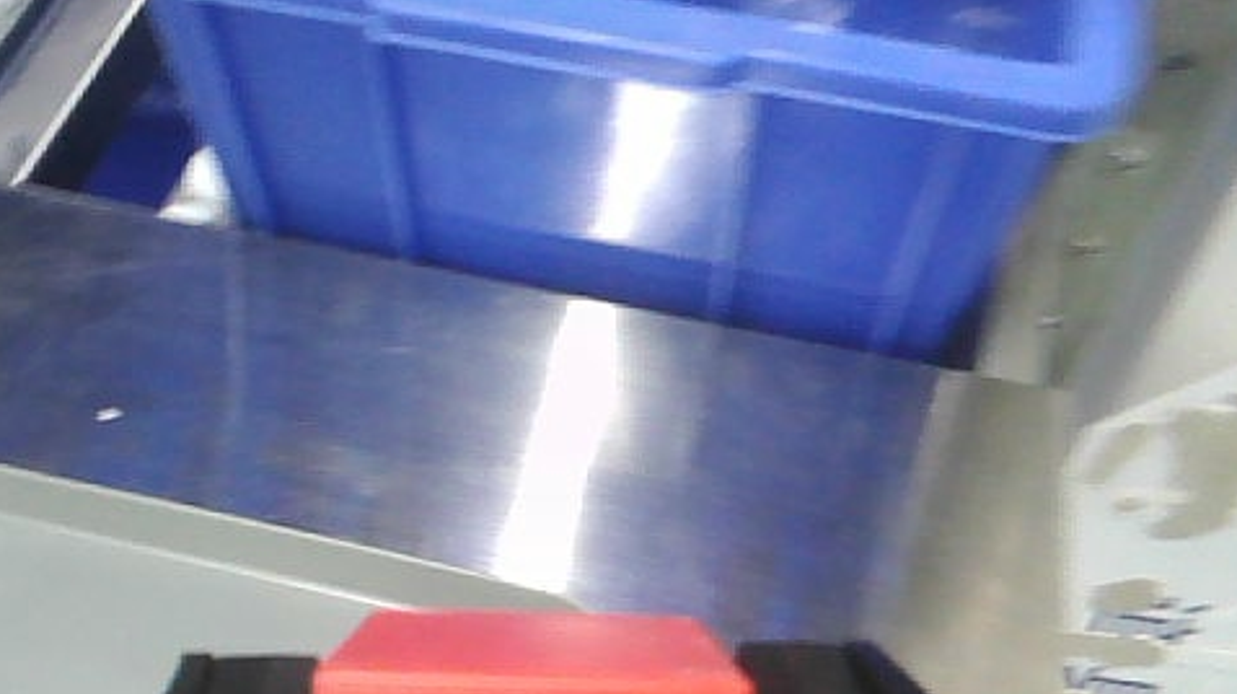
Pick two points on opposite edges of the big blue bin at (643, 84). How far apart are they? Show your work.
Physical size ≈ 33.0 cm
Edge pixels: (182, 84), (1129, 84)
Size in pixels = 1129 − 182 = 947 px
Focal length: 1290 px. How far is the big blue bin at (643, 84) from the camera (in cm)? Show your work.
Depth = focal length × physical size / size in pixels = 1290 × 33.0 / 947 = 45.0 cm
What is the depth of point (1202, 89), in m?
0.54
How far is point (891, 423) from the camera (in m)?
0.48
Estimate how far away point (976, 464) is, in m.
0.47
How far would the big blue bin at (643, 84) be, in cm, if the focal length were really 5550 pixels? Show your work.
Depth = focal length × physical size / size in pixels = 5550 × 33.0 / 947 = 193.4 cm
